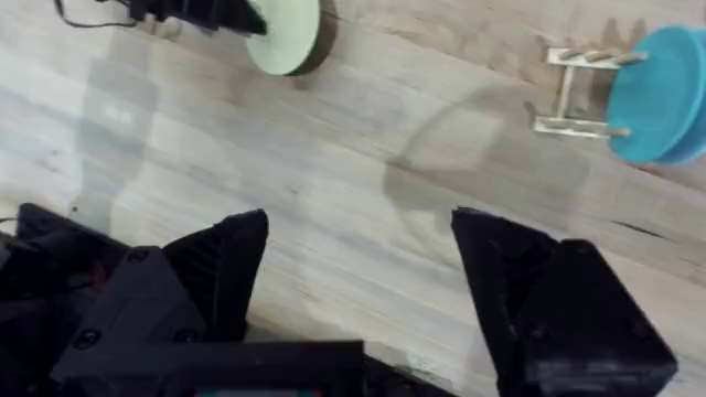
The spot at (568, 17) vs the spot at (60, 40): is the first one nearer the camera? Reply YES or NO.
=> YES
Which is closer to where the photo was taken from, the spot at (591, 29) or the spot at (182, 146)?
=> spot at (591, 29)
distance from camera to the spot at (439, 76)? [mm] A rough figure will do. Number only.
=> 442
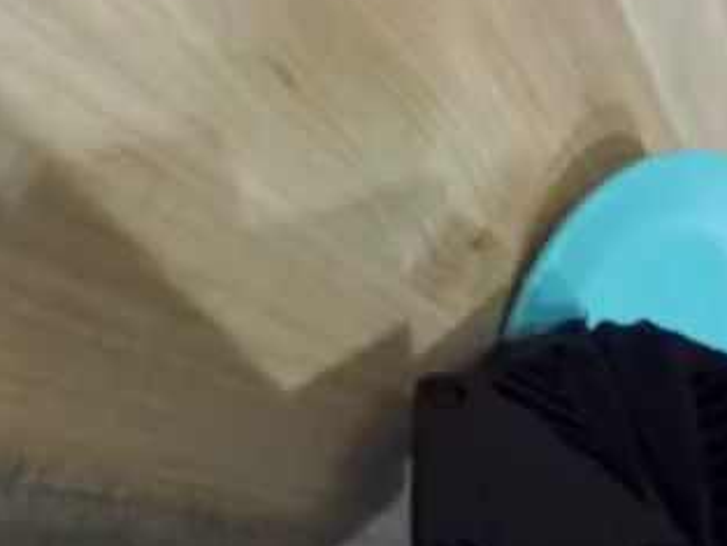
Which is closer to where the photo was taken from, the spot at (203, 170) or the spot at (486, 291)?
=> spot at (203, 170)
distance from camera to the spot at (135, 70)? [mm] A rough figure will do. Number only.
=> 107
